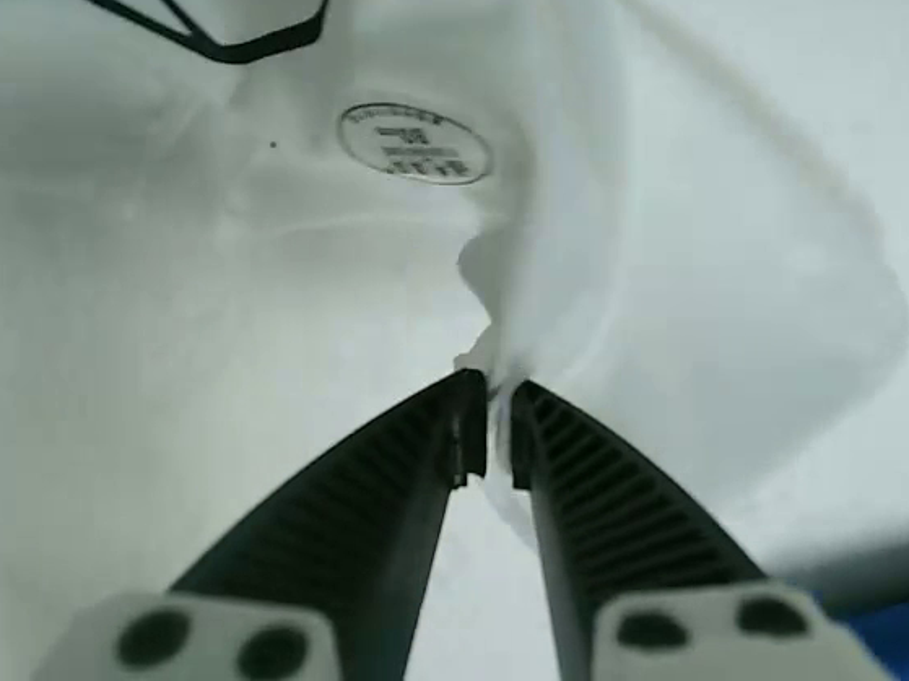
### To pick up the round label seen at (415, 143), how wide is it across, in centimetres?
I'd say 1.7 centimetres.

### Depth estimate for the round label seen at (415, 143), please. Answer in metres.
I'd say 0.174 metres.

